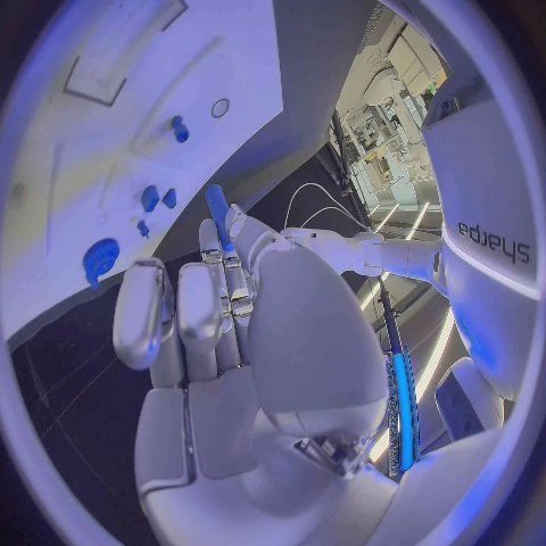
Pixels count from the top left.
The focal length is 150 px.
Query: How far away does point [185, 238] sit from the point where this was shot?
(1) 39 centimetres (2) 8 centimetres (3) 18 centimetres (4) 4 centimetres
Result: (1) 39 centimetres
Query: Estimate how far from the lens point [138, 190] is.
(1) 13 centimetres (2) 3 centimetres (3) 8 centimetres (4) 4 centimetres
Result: (1) 13 centimetres
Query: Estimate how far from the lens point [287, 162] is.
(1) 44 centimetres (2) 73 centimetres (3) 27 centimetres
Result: (1) 44 centimetres
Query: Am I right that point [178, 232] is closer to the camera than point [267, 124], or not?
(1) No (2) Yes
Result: (1) No
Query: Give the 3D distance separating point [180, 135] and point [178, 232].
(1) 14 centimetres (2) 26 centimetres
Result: (2) 26 centimetres
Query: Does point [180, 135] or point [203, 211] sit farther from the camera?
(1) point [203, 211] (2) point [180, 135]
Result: (1) point [203, 211]
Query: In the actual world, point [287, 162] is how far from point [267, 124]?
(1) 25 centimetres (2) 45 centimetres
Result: (1) 25 centimetres
